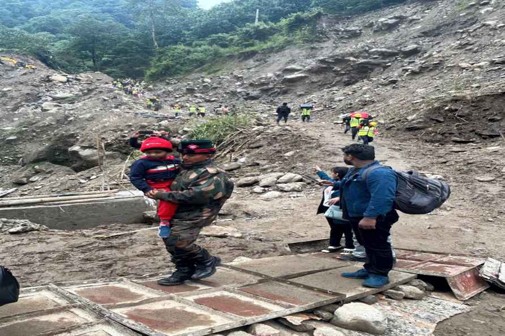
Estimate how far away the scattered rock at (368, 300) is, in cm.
351.8
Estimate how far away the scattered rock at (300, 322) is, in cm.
292.0
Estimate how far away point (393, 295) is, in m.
3.633
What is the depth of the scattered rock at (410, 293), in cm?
370.5
